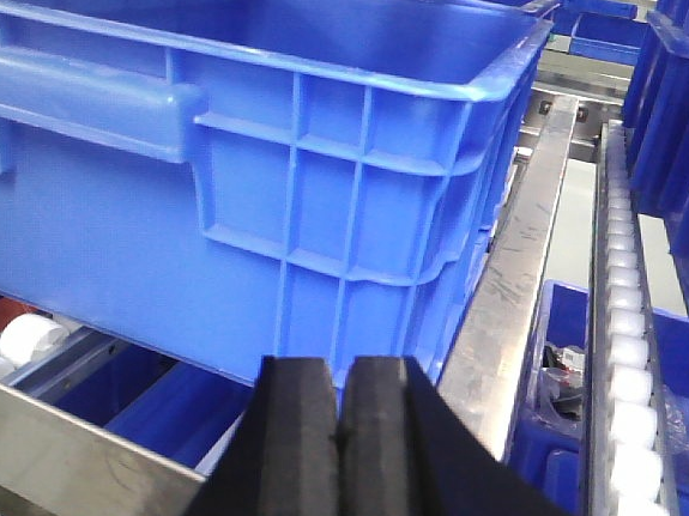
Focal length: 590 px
Would you say the steel shelf beam at x=65, y=462 lies more than 16 cm from where the camera is?
Answer:
Yes
Which is farther away in this picture, the spot at pixel x=440, y=140 or the large blue box at x=245, y=175?
Answer:
It's the large blue box at x=245, y=175.
Judging from the image, how far is the roller track at x=621, y=368 from the steel shelf beam at x=65, y=462? Give it in centimetres.
Answer:
I'd say 31.9 cm.
